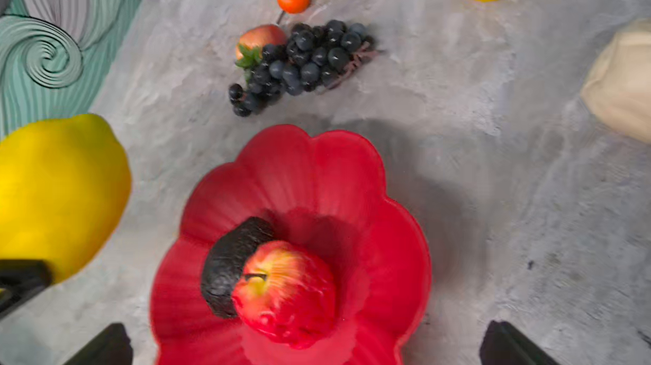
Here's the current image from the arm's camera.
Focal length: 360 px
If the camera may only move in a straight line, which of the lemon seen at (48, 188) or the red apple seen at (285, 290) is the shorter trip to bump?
The lemon.
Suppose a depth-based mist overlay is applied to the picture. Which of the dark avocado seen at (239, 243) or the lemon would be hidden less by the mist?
The lemon.
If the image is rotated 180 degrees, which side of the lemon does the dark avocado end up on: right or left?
Left.
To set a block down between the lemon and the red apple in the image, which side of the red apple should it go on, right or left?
Left.
